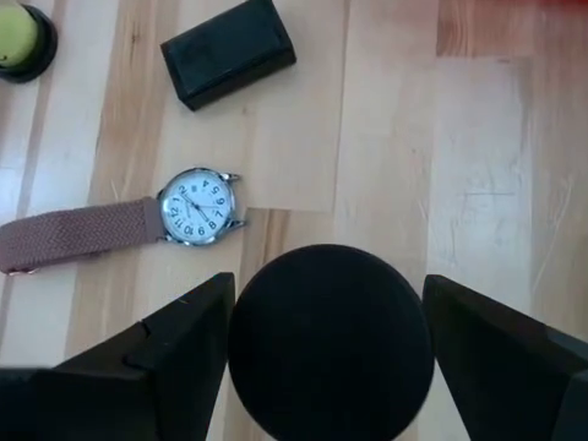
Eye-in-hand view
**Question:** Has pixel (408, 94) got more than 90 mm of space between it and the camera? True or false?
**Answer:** true

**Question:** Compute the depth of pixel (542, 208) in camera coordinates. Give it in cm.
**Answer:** approximately 17.6 cm

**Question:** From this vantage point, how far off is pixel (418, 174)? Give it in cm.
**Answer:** approximately 18.7 cm

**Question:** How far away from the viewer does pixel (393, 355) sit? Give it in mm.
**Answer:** approximately 86 mm

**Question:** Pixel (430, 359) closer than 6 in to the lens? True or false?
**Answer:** true

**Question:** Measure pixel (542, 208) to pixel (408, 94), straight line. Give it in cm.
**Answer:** approximately 8.0 cm

